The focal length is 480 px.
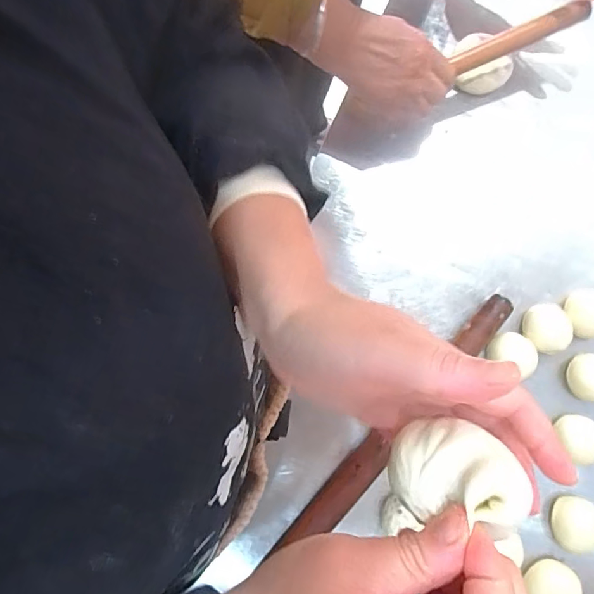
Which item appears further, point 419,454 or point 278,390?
point 278,390

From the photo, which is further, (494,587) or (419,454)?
(419,454)

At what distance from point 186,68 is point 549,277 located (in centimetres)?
51.2

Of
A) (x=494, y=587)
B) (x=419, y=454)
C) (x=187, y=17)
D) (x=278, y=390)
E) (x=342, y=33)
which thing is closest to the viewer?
(x=494, y=587)

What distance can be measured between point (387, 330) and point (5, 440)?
0.456 feet

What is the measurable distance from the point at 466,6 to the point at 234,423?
2.174ft

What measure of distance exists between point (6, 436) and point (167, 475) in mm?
71

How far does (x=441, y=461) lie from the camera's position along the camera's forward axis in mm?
197

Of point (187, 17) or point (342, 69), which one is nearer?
point (187, 17)

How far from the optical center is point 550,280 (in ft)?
1.94

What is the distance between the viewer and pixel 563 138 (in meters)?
0.62

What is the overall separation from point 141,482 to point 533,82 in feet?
2.24

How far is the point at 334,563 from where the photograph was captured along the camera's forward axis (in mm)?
181

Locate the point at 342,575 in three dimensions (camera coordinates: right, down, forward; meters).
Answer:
(0.017, 0.104, 0.177)

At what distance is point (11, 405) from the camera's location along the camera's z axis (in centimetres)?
15.0

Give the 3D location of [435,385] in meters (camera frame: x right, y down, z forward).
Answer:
(0.053, 0.034, 0.182)

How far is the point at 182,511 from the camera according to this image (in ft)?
0.69

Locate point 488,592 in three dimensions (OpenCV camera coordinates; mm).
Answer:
(65, 101, 161)

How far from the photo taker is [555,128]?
62.6cm

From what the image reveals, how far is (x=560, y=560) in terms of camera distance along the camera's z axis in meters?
0.52

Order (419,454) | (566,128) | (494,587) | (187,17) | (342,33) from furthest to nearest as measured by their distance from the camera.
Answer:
(566,128), (342,33), (187,17), (419,454), (494,587)

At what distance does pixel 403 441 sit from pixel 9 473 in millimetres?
149

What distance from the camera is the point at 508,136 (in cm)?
62.7
